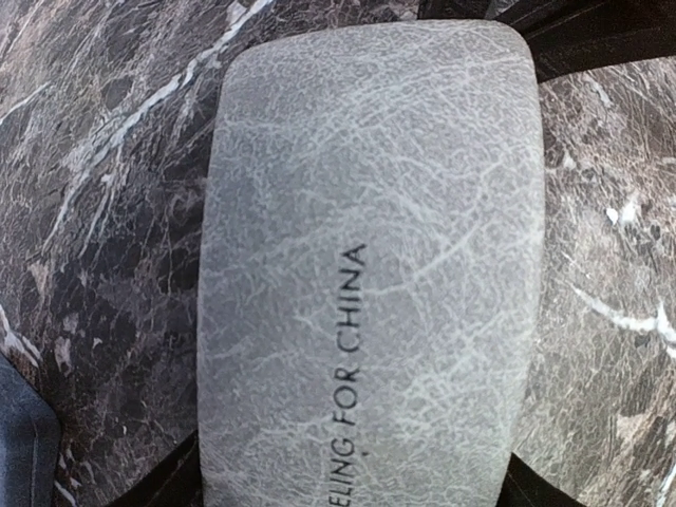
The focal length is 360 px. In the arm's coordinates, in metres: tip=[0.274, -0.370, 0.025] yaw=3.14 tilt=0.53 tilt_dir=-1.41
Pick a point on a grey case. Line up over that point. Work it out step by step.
Grey case: pixel (374, 219)
Going straight down, the gripper lands at: (337, 446)
Error right in the image ≈ 0.010 m
Error up in the image ≈ 0.056 m
Image right, in the arm's axes = (cos(yaw), sin(yaw)) = (cos(3.14), sin(3.14)) = (-1.000, 0.002)
Image up, in the arm's axes = (-sin(yaw), cos(yaw)) = (-0.002, -1.000)
Move = error right * image right + error up * image up = 0.010 * (-1.000, 0.002) + 0.056 * (-0.002, -1.000) = (-0.010, -0.056) m
Target = tip + move = (0.274, -0.370) + (-0.010, -0.056) = (0.264, -0.426) m
Distance to move = sqrt((-0.010)^2 + (-0.056)^2) = 0.057 m
Lined up already (within 0.02 m)? 0.057 >= 0.02, so no
